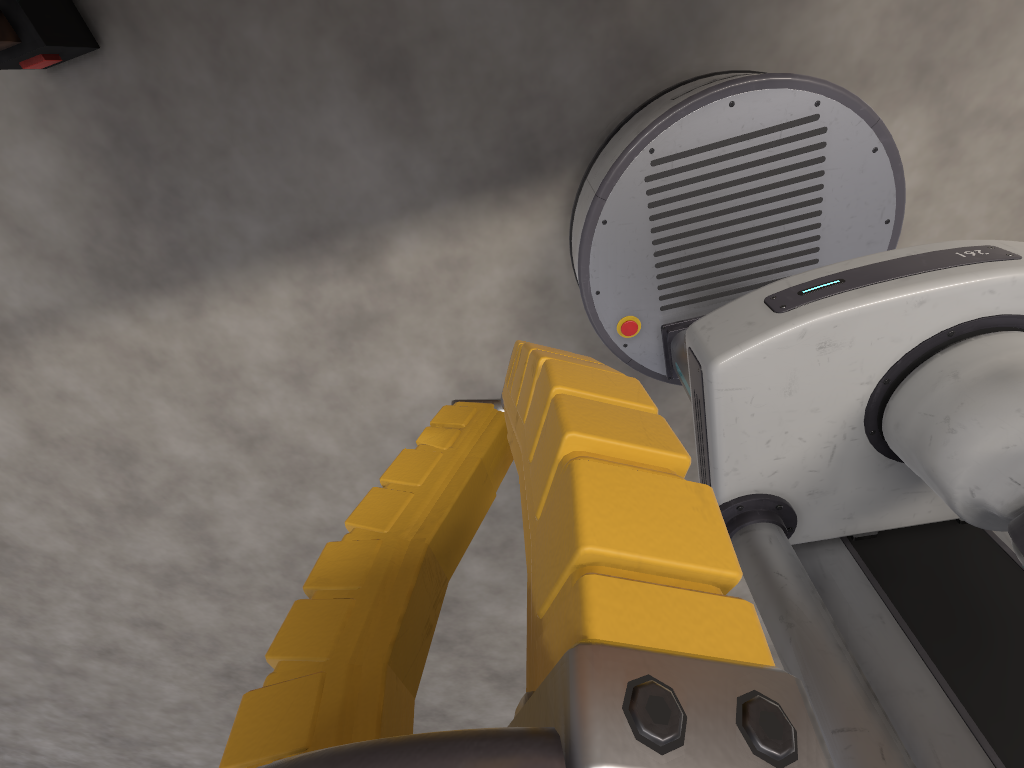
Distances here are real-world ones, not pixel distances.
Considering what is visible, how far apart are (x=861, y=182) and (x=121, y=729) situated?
146.78 inches

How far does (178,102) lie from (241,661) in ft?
7.127

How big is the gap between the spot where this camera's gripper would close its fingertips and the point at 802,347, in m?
0.346

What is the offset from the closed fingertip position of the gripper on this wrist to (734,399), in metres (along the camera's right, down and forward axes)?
(0.189, 0.005, 0.284)

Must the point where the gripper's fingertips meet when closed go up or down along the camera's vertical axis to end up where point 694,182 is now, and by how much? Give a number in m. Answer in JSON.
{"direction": "up", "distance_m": 0.345}

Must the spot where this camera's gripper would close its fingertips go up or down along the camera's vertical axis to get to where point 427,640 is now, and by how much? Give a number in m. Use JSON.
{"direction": "down", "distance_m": 0.041}

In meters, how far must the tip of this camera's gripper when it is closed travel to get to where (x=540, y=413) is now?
0.066

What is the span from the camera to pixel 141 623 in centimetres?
199.1

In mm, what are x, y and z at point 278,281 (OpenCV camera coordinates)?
(-564, -247, 1189)

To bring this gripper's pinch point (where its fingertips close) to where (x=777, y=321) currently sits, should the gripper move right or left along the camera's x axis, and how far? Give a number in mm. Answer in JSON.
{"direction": "right", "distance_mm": 212}

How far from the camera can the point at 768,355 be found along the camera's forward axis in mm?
401

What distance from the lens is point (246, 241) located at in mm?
1137

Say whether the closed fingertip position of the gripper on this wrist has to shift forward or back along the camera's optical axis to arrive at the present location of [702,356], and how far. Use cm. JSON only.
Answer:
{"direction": "forward", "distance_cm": 28.8}

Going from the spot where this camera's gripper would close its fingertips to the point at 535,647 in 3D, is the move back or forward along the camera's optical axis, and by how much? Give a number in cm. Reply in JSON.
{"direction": "back", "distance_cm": 8.7}

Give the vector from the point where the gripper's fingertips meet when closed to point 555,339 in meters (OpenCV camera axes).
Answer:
(0.108, -0.123, 1.124)

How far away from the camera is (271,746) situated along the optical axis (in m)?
0.074

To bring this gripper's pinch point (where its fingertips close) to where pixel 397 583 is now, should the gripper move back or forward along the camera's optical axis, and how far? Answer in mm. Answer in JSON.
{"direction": "back", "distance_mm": 46}

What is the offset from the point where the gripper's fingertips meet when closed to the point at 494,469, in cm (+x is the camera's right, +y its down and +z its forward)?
(-0.8, 1.3, -1.6)

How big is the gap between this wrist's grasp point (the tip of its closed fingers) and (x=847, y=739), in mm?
373

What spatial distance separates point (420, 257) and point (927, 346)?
38.27 inches
